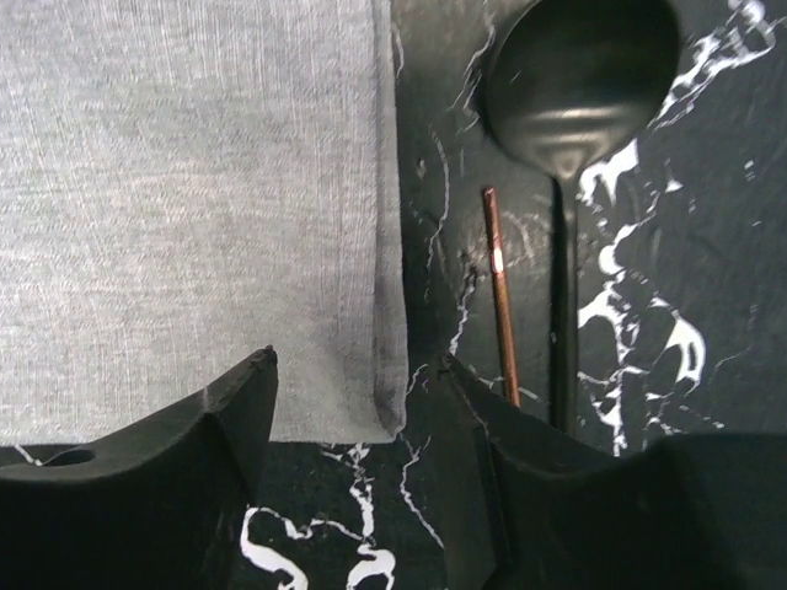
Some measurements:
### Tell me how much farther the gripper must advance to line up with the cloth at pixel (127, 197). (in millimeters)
51 mm along the approach axis.

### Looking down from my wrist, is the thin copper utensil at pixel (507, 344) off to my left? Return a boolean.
false

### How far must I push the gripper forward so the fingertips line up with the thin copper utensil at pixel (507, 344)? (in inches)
0.9 in more.

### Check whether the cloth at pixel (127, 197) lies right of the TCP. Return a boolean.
false

